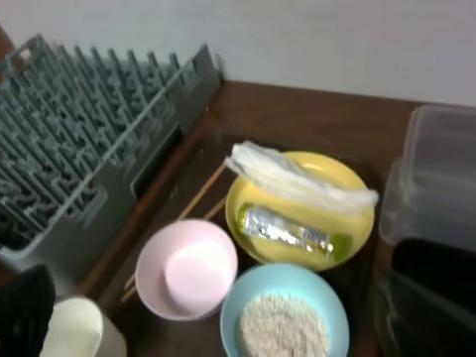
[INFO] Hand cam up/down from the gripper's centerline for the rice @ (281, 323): down
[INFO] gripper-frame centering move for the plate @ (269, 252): 7.5 centimetres to the right, 18.3 centimetres down
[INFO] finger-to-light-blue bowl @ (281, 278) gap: 28.4 centimetres
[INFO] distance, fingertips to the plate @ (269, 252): 32.5 centimetres
